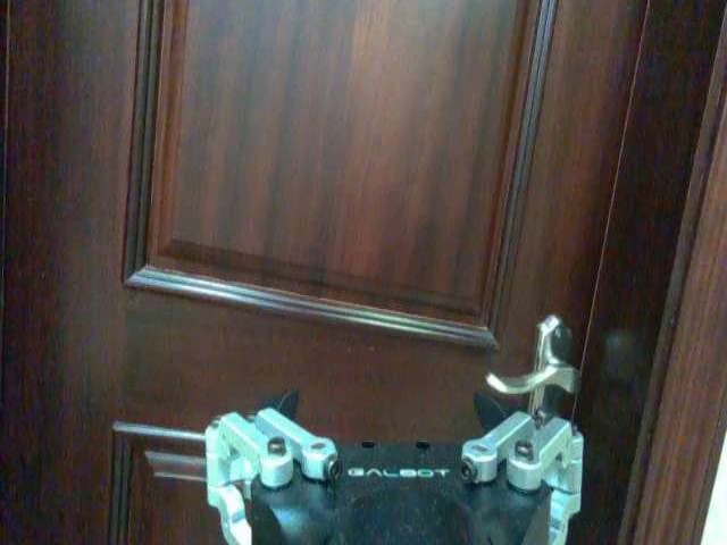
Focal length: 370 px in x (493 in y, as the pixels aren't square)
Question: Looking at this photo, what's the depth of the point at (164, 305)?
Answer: 0.415m

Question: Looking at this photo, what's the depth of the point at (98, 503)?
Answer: 0.430m

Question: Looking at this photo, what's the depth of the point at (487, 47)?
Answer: 0.425m

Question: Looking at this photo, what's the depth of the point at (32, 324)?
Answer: 0.399m

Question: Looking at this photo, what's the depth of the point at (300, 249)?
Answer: 0.427m

